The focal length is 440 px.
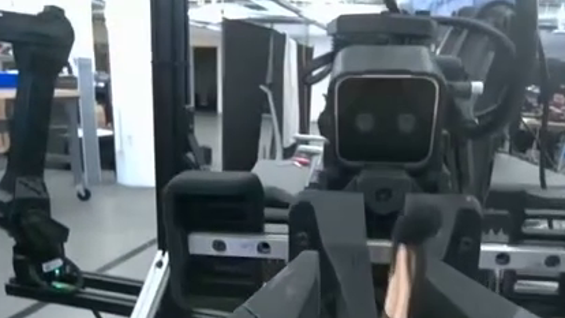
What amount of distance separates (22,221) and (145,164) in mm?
3851

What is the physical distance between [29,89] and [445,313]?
0.689 metres

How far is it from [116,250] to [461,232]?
3055 mm

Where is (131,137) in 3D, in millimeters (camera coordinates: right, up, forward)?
(-1401, 196, 4314)

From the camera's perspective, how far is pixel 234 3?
484.6 centimetres

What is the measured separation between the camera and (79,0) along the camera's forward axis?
4.189 meters

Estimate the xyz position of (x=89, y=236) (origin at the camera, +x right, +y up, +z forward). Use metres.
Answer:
(-1.340, -0.548, 3.183)

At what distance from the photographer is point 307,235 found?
17.0 centimetres

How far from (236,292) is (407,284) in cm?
12.4

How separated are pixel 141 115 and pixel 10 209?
148.64 inches

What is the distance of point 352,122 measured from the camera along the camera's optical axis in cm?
19.7

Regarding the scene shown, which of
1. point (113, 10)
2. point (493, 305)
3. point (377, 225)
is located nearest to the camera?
point (493, 305)

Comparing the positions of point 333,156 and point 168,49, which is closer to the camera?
point 333,156

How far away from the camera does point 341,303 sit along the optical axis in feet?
0.420

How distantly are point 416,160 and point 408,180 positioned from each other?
0.054 feet

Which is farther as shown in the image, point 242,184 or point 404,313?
point 242,184

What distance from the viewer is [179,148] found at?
21.54 inches

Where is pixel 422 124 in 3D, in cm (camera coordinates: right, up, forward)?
(6.2, 1.5, 19.1)

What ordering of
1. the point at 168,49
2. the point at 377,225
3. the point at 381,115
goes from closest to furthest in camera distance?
1. the point at 377,225
2. the point at 381,115
3. the point at 168,49

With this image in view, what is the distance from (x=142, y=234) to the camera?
3246mm

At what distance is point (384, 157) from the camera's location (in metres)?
0.196

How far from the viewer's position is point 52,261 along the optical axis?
662 millimetres

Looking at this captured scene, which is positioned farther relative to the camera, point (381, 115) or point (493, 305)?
point (381, 115)
